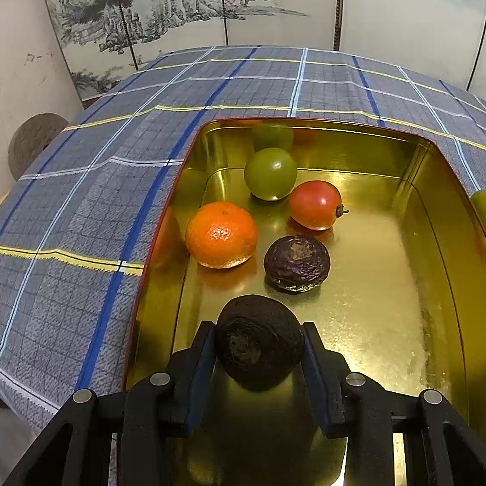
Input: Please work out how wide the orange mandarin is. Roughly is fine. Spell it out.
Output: four centimetres
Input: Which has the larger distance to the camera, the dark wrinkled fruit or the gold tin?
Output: the gold tin
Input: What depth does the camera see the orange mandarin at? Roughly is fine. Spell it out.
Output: fourteen centimetres
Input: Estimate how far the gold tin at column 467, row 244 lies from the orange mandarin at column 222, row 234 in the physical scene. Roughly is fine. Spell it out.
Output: fifteen centimetres
